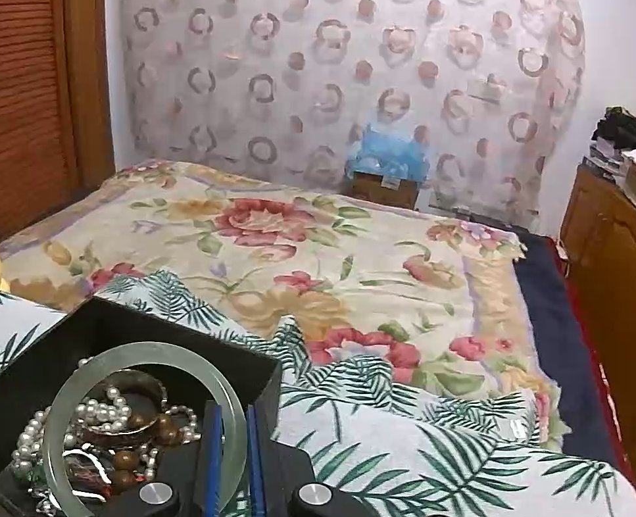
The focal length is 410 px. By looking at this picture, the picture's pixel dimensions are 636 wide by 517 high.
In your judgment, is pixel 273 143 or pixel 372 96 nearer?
pixel 372 96

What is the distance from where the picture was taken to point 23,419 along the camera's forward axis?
166mm

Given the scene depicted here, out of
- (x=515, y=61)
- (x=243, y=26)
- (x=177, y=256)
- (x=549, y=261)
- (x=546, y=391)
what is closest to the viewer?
(x=546, y=391)

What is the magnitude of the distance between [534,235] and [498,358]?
0.728 m

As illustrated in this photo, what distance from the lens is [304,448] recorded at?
0.680 ft

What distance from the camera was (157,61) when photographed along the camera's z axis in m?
1.840

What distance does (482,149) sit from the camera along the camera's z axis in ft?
5.894

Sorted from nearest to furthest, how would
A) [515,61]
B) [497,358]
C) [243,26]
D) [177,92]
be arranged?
1. [497,358]
2. [515,61]
3. [243,26]
4. [177,92]

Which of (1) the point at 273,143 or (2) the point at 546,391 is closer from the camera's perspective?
(2) the point at 546,391

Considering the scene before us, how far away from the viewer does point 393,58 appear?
1.718 m

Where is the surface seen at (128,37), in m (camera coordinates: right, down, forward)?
(-0.931, -1.237, 1.783)

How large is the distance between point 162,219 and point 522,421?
3.200 ft

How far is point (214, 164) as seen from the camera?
2.080m

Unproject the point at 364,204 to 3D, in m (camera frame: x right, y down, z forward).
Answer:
(0.151, -0.173, 1.281)

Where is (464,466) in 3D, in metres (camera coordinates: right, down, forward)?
(0.091, 0.114, 0.202)

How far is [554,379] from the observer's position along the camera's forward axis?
694 millimetres

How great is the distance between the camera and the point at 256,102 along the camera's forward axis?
1.898m

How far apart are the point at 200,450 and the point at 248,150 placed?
2051mm

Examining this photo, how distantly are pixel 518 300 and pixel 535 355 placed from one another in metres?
0.209

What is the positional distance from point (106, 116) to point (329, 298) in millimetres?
1845

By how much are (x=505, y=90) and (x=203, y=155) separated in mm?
1571

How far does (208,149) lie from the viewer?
2.051 meters

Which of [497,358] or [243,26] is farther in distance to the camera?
[243,26]
